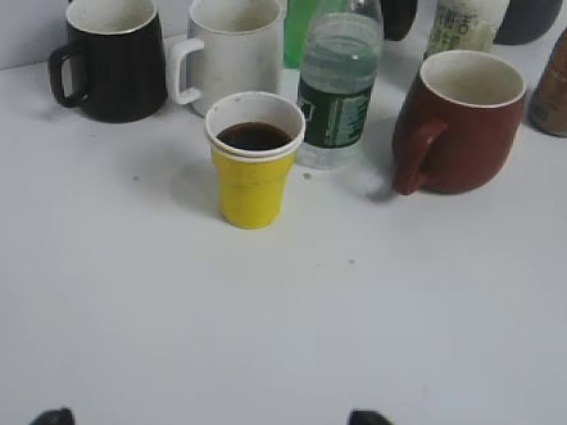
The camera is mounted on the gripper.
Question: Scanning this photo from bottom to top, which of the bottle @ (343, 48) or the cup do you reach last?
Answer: the bottle

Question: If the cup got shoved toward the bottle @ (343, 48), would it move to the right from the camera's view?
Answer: no

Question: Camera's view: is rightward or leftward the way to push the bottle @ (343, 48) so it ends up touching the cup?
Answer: rightward

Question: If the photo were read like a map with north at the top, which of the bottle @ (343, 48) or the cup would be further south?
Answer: the cup

